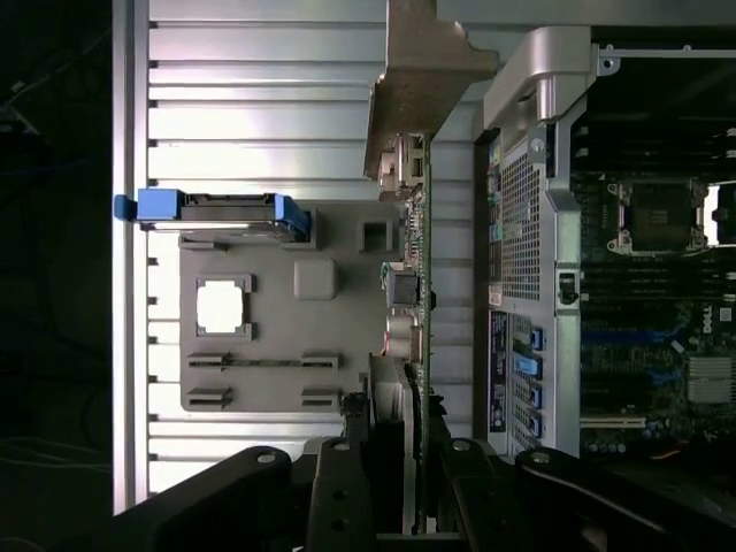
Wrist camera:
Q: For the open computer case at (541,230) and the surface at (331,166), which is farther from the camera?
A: The surface at (331,166).
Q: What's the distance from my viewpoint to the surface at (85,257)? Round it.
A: Around 1.29 m.
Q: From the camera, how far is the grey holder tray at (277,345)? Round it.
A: Around 0.45 m.
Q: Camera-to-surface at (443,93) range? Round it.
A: Around 0.11 m.
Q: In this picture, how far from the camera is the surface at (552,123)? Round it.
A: Around 0.30 m.
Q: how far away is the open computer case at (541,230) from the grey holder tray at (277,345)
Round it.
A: Around 0.27 m.
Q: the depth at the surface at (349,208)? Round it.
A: Around 0.45 m.
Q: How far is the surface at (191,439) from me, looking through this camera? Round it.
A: Around 0.46 m.
